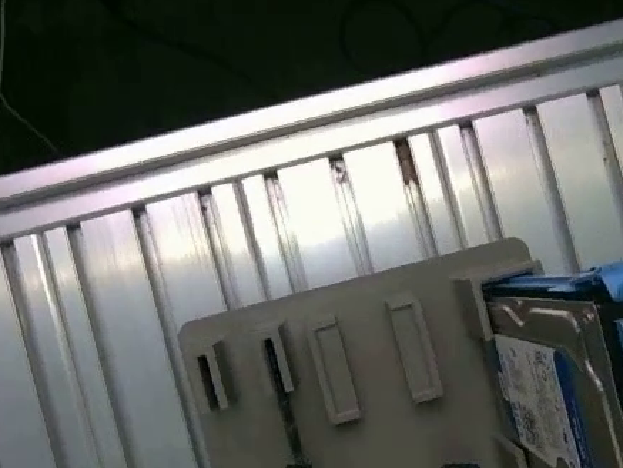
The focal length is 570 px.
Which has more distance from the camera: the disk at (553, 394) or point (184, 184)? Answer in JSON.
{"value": "point (184, 184)"}
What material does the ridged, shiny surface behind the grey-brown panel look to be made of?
Metal
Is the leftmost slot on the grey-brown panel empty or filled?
Empty
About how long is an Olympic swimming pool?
An Olympic swimming pool is 50 metres long.
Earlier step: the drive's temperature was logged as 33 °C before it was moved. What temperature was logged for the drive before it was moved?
The drive's temperature was logged as 33 °C.
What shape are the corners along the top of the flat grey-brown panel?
The panel's top corners are rounded.
